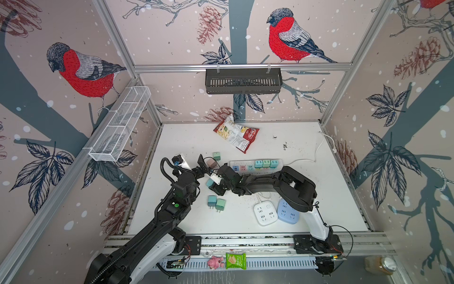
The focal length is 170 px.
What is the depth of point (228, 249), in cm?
74.5
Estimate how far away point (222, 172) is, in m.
0.743
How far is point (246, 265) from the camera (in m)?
0.709
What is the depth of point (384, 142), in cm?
74.1
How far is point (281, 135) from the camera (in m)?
1.155
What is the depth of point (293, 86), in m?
1.063
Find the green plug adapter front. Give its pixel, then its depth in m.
(220, 203), 0.849 m
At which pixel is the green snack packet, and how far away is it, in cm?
(232, 260), 69.8 cm
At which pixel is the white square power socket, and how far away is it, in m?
(265, 214), 0.809 m
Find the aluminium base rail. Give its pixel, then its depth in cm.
(262, 251), 73.7 cm
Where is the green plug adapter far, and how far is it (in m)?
(216, 155), 1.037 m
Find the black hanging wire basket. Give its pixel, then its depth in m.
(265, 80), 0.954 m
